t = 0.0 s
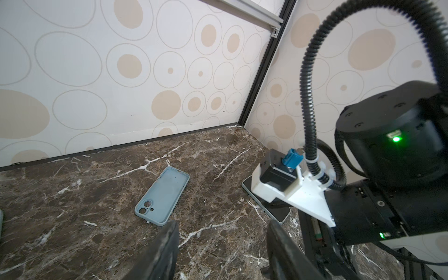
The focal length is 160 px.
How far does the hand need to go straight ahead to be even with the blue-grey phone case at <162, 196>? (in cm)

About 23 cm.

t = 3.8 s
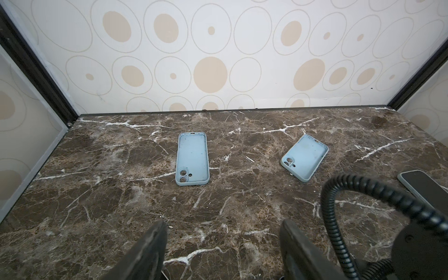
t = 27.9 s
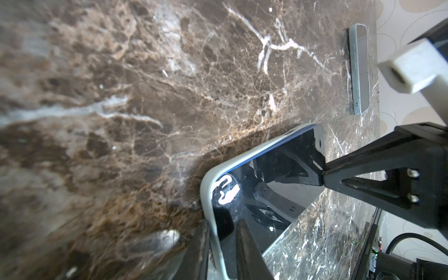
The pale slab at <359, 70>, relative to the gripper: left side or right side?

Right.

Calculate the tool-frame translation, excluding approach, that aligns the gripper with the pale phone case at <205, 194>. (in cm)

Left by 1 cm, then up by 2 cm.

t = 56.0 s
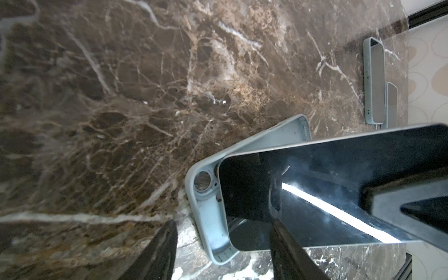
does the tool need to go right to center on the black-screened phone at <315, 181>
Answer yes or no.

Yes.

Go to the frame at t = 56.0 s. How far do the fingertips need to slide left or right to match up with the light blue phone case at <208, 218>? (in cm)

Left by 1 cm.

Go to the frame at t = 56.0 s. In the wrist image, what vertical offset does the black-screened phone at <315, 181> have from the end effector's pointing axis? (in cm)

Up by 2 cm.

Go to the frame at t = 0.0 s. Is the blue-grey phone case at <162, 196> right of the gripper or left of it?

Left.

